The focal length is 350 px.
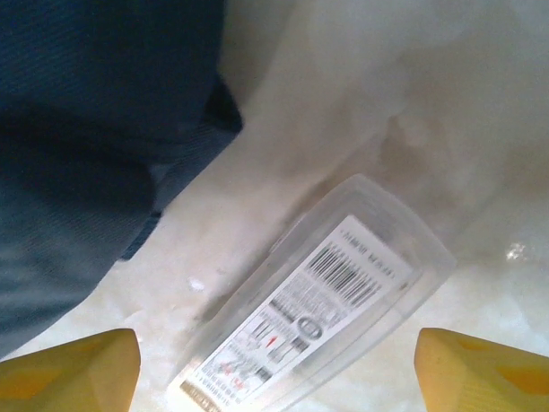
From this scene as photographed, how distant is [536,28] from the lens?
0.088m

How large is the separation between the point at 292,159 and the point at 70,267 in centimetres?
7.3

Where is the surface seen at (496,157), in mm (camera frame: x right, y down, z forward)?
(62, -14, 98)

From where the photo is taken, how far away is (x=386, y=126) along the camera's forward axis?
0.106 metres

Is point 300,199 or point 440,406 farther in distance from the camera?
point 300,199

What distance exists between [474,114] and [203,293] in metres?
0.119

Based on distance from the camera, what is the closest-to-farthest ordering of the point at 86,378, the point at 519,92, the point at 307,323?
the point at 86,378, the point at 519,92, the point at 307,323

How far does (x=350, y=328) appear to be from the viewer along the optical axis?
0.111 metres

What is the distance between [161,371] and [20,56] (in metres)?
0.160

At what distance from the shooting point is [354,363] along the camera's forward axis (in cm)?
13.5

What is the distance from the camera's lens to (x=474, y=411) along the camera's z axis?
6.8 centimetres

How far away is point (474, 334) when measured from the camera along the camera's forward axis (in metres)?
0.115

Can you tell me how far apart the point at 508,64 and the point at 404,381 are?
0.110m

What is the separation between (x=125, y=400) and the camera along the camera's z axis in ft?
0.281

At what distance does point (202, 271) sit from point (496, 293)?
4.23 inches

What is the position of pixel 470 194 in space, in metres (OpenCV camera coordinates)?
(0.058, -0.003, 0.104)

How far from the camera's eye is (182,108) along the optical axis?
0.089m

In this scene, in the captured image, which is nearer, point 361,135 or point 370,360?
point 361,135

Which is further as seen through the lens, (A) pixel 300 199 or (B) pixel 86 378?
(A) pixel 300 199

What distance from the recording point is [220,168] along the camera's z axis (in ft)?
0.430

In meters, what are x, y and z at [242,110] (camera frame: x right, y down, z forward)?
(-0.011, -0.032, 0.121)

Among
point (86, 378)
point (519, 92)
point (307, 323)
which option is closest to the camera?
point (86, 378)
